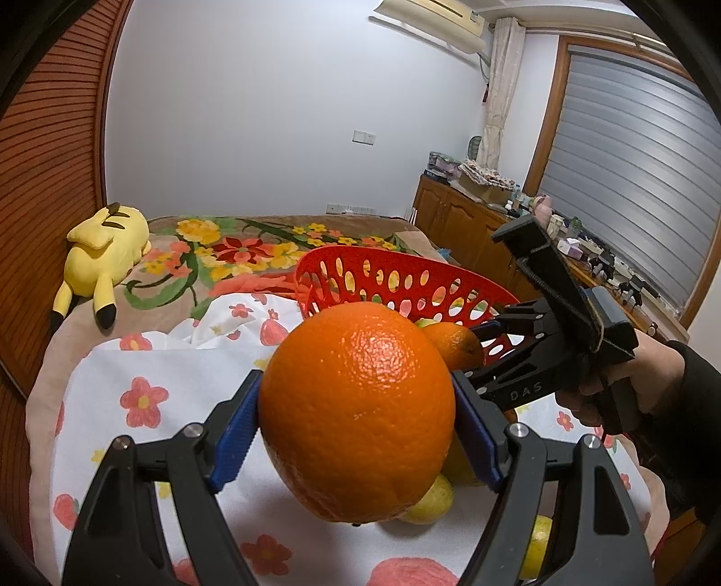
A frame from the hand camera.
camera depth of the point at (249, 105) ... 139 centimetres
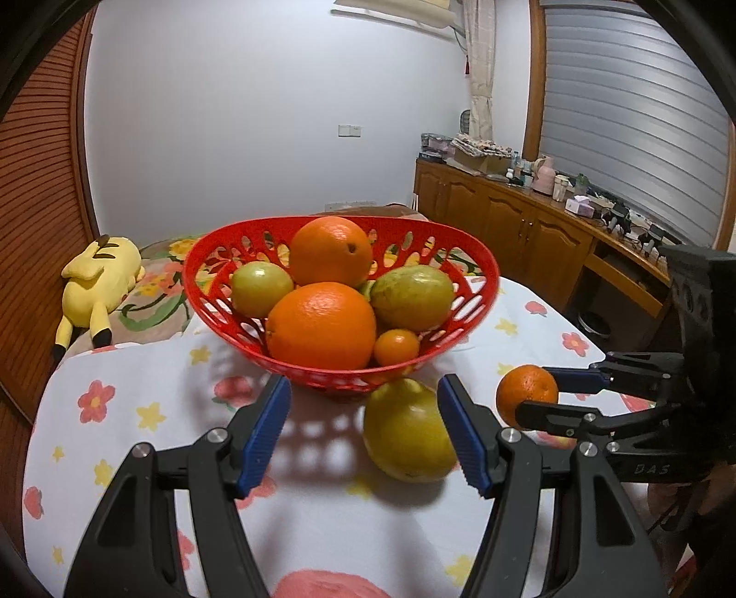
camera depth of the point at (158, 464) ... 6 centimetres
